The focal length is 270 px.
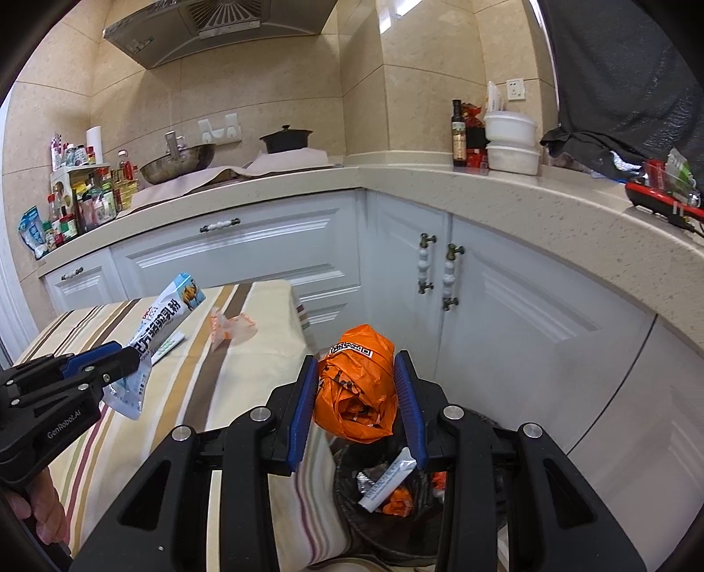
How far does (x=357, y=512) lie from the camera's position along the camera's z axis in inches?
11.90

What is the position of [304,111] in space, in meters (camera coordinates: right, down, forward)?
(-0.241, -0.865, 1.035)

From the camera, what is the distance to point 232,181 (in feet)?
2.136

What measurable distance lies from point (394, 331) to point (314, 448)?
522 mm

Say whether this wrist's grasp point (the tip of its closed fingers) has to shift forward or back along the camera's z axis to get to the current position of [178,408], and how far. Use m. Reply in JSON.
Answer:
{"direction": "forward", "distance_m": 0.089}

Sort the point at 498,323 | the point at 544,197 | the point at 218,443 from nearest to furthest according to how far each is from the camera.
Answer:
the point at 218,443, the point at 544,197, the point at 498,323

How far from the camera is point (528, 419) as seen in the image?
11.70 inches

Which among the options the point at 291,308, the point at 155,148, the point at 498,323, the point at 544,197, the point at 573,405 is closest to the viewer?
the point at 544,197

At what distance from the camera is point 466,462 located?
0.177 ft

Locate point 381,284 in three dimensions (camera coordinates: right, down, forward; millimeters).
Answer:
(74, -32, 782)

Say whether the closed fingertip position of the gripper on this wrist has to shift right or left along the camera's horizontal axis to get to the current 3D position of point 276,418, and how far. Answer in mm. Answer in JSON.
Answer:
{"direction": "left", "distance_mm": 26}

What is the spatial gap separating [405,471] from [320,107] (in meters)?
1.382

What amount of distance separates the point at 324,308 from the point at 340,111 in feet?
3.116

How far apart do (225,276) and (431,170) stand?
2.033 feet

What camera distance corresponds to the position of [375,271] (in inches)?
32.02

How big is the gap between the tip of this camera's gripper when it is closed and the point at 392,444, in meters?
0.369

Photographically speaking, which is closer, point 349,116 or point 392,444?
point 392,444

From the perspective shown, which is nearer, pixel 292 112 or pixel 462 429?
pixel 462 429

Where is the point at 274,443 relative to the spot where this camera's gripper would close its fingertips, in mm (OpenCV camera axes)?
(-24, 6, -63)

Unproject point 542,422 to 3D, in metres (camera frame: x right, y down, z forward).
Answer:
(0.252, 0.171, 0.271)

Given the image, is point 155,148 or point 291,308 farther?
point 155,148

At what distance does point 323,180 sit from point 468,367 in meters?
0.574

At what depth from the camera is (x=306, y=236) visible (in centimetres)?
75.3

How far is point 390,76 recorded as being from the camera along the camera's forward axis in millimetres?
650

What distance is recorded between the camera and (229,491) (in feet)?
0.145

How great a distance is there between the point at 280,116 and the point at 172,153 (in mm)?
604

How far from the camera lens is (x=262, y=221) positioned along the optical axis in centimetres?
69.3
